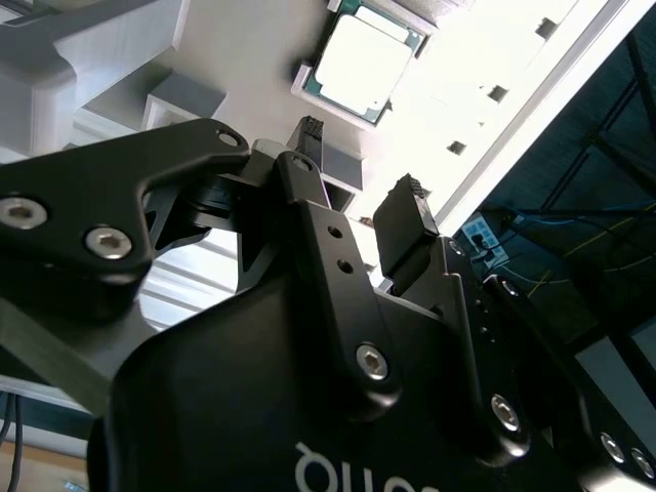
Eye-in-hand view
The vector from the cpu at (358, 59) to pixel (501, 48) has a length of 3.3 inches.
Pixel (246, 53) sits 9.0 inches from the camera.
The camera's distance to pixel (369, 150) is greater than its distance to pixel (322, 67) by 2.0 inches.
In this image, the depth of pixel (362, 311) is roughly 3.1 inches.
